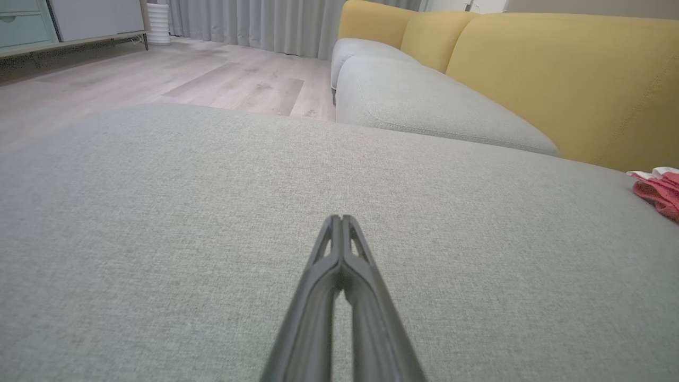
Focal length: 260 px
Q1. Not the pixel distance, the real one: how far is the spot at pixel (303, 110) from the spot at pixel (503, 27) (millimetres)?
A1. 1056 millimetres or so.

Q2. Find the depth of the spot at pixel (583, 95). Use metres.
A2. The spot at pixel (583, 95) sits about 0.670 metres away.

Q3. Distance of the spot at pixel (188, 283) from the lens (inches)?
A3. The spot at pixel (188, 283) sits about 6.1 inches away.

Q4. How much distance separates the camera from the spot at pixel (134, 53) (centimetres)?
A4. It's 209.3 centimetres away.

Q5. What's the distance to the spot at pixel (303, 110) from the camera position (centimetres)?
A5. 157.0 centimetres or so.

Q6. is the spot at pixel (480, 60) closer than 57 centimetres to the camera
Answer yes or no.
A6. No.

